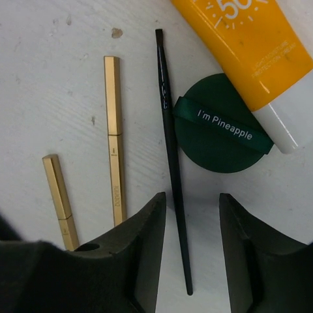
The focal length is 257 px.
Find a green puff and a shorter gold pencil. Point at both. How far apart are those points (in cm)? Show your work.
Green puff: pixel (211, 146), depth ≈ 13.6 cm
Shorter gold pencil: pixel (60, 196), depth ≈ 15.1 cm
Offset in the image plane ≈ 9.3 cm
Depth offset = 15.1 - 13.6 = 1.5 cm
Straight-line distance = √(offset in the image plane² + depth offset²) = √(9.3² + 1.5²) = 9.4 cm
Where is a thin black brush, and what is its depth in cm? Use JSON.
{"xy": [173, 149], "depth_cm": 14.0}
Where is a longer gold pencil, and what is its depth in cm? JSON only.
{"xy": [115, 131], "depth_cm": 13.6}
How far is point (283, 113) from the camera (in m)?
0.115
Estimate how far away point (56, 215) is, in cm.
15.6
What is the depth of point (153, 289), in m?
0.100
